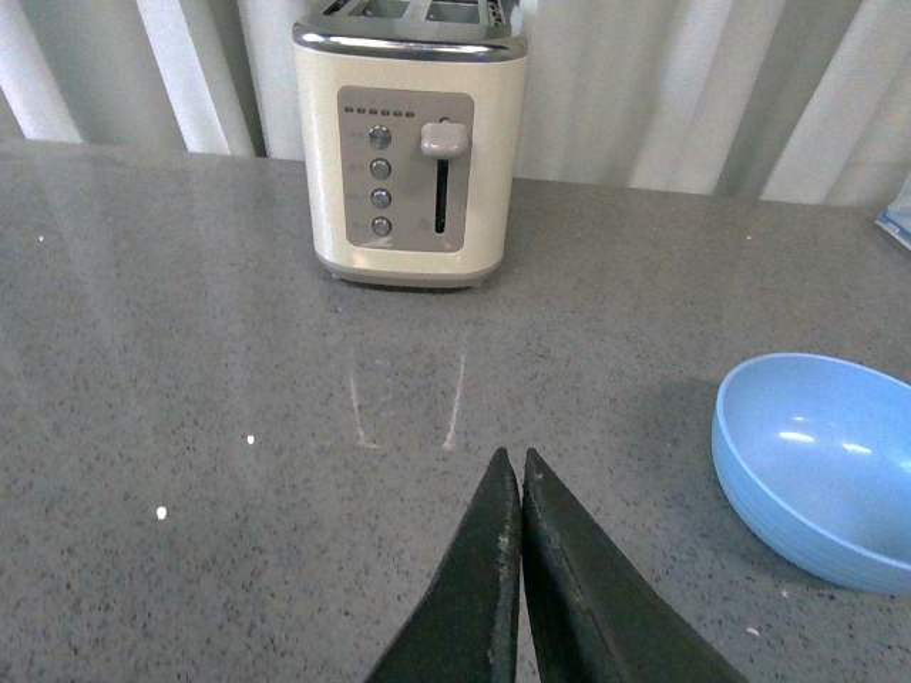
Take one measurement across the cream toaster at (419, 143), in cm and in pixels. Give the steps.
Physical size: about 14.2 cm
Endpoints: (305, 143), (515, 143)
Apparent size = 515 - 305 = 210 px
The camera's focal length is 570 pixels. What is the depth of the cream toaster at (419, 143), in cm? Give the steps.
Depth = focal length * physical size / apparent size = 570 * 14.2 / 210 = 38.5 cm
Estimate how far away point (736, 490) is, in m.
0.265
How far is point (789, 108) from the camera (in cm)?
59.1
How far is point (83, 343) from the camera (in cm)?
41.2
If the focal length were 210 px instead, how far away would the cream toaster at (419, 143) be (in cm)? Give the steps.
Depth = focal length * physical size / apparent size = 210 * 14.2 / 210 = 14.2 cm
